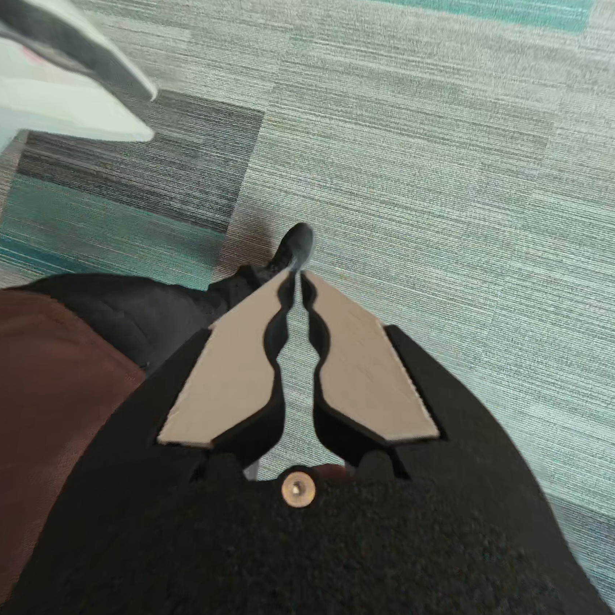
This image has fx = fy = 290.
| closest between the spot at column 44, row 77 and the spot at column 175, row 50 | The spot at column 44, row 77. |
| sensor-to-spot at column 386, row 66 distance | 0.980 metres. |
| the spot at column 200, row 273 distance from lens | 1.030 metres. |
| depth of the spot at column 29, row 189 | 1.110 metres. |
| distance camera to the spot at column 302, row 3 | 1.017 metres. |
